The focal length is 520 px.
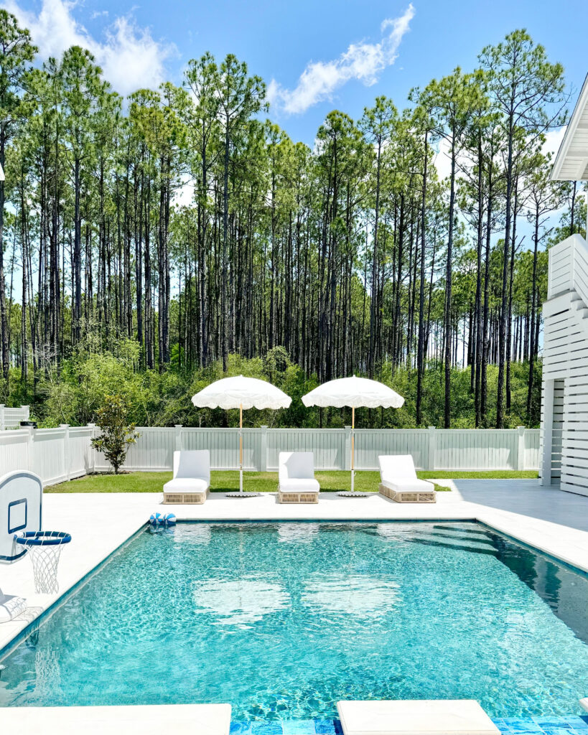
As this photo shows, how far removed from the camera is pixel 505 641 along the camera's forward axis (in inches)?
169

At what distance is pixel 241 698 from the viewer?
11.2 feet

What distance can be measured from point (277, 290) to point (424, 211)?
9.94 m

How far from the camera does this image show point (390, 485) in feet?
33.4

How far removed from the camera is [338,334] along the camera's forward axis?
31.0 metres

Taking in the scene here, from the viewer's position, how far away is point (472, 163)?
20625 millimetres

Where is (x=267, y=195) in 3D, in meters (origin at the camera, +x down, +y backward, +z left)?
(-7.35, -22.39, 1.14)

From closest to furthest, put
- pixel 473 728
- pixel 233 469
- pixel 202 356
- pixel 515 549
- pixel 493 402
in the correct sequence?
pixel 473 728 → pixel 515 549 → pixel 233 469 → pixel 202 356 → pixel 493 402

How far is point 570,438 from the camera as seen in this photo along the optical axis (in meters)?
11.2

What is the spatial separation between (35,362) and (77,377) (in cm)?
897

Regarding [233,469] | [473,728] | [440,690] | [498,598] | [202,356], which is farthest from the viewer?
[202,356]

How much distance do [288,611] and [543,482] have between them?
9.15 m

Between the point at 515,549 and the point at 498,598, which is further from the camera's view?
the point at 515,549

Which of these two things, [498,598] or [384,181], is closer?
[498,598]

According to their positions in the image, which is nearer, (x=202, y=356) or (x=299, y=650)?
(x=299, y=650)

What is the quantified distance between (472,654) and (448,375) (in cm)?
1454

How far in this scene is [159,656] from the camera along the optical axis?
399 centimetres

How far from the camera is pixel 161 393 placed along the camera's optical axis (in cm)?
1762

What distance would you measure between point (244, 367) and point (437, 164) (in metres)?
13.6

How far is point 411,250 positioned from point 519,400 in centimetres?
922

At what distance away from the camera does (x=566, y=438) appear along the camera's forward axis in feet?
37.3

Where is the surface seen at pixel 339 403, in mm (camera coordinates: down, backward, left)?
(708, -10219, -897)

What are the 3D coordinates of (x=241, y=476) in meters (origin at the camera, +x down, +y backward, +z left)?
(2.19, -10.45, 1.05)
